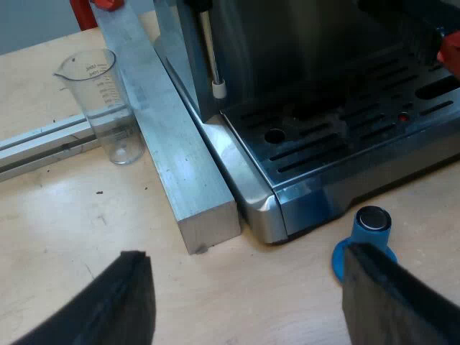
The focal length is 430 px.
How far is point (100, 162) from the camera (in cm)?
47.7
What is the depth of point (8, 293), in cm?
38.0
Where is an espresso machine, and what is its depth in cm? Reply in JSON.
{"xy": [323, 93], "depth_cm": 42.4}
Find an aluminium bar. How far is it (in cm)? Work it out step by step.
Location: (169, 136)
Edge pixels: (141, 132), (188, 114)
Size in the image = sqrt((188 - 141)**2 + (132 - 114)**2) = 50 px
Physical size ~ 4.9 cm
Distance = focal length * physical size / size in the image = 430 * 4.9 / 50 = 42.1 cm
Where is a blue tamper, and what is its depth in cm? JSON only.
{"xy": [368, 237], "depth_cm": 30.8}
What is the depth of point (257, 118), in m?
0.41
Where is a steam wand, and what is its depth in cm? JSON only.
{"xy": [213, 65], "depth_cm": 38.3}
